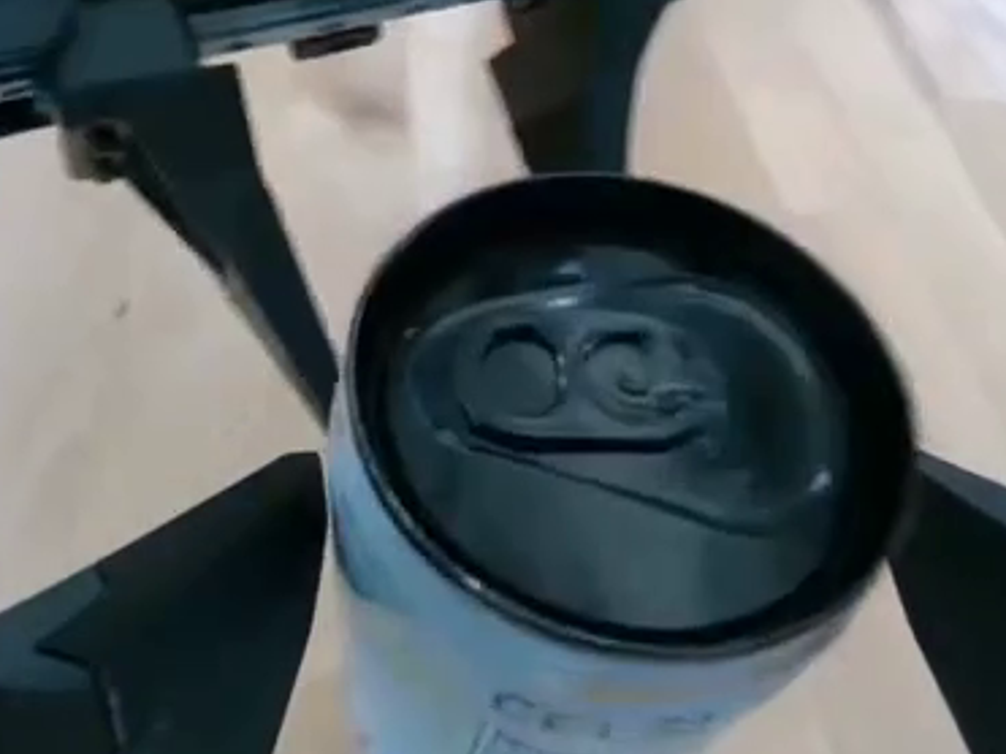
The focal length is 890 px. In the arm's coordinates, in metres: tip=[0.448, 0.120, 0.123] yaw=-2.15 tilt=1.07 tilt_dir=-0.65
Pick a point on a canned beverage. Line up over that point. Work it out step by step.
Canned beverage: at (622, 432)
Where the gripper would land: (605, 500)
Error right in the picture ≈ -0.002 m
Error up in the picture ≈ -0.004 m
Picture right, in the arm's axes = (cos(yaw), sin(yaw)) = (cos(-2.15), sin(-2.15)) = (-0.547, -0.837)
Picture up, in the arm's axes = (-sin(yaw), cos(yaw)) = (0.837, -0.547)
Move = error right · picture right + error up · picture up = -0.002 · (-0.547, -0.837) + (-0.004) · (0.837, -0.547) = (-0.002, 0.004) m
New position = tip + move = (0.448, 0.120) + (-0.002, 0.004) = (0.446, 0.124) m
Length of the move = √((-0.002)² + 0.004²) = 0.004 m
Already lined up (within 0.02 m)? 0.004 < 0.02, so yes
